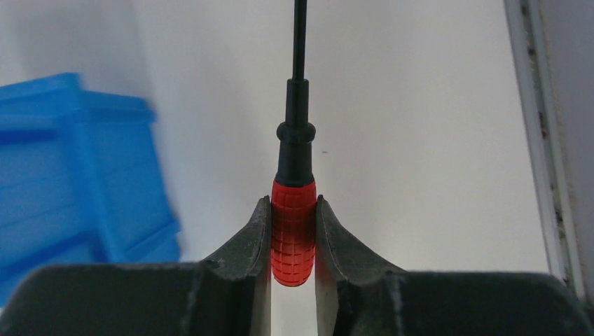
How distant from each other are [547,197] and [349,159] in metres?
0.217

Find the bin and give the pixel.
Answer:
(70,154)

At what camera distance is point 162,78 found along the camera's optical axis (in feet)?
1.163

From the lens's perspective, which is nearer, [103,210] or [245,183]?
[103,210]

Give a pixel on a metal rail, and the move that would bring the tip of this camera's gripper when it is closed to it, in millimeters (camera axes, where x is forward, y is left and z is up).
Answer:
(532, 140), offset (167, -248, 46)

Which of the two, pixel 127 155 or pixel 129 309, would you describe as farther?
pixel 127 155

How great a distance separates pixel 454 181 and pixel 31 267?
0.472 m

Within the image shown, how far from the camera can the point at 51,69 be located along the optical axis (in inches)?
14.60

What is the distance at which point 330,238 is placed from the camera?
0.092 metres

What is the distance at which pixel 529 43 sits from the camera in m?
0.303

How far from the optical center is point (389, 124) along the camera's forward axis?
1.087 feet

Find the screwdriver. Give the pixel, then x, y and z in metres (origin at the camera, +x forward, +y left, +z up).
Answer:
[293,238], at (0.130, 0.002, -0.030)

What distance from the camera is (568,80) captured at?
0.296 m

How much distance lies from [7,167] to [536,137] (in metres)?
0.560

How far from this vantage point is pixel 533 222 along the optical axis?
1.080 ft

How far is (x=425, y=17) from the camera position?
1.014ft

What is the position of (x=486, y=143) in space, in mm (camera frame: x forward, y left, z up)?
(322, -201, 27)

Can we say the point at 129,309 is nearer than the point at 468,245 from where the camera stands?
Yes

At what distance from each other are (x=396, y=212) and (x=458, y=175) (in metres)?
0.078

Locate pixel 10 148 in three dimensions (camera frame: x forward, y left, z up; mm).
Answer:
(320, 309, 21)
